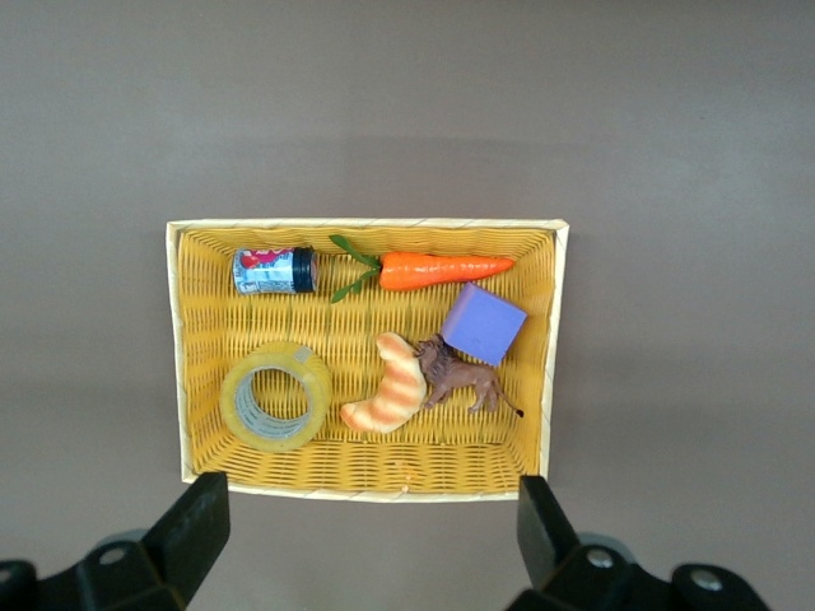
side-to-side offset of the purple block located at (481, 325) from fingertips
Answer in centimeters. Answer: About 8.4 centimeters to the right.
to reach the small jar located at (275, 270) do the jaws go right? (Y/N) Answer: N
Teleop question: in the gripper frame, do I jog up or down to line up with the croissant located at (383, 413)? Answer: In the end effector's frame, the vertical direction toward the croissant located at (383, 413) is down.
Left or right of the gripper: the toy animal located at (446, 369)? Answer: Hmm, right.
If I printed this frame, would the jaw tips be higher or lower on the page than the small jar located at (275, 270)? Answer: In the frame, the jaw tips appear lower than the small jar located at (275, 270).
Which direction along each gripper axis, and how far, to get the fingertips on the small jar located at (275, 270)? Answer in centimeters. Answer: In the gripper frame, the offset from the fingertips to the small jar located at (275, 270) is 12.1 centimeters to the left, 5.8 centimeters up and 33.8 centimeters forward.
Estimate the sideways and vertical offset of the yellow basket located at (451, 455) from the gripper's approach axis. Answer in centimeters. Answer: It's 6.0 centimeters to the right and 15.0 centimeters down.
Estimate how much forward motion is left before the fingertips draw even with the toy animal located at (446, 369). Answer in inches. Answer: Still 14.1 inches.
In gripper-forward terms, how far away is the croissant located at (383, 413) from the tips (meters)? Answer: That'd be 0.357 meters.
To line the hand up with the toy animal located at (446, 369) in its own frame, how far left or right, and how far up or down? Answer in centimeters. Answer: To center the toy animal located at (446, 369) on the tool axis, the gripper moves 5.2 centimeters to the right and 4.8 centimeters down.
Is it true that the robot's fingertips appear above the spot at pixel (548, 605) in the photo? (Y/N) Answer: Y.
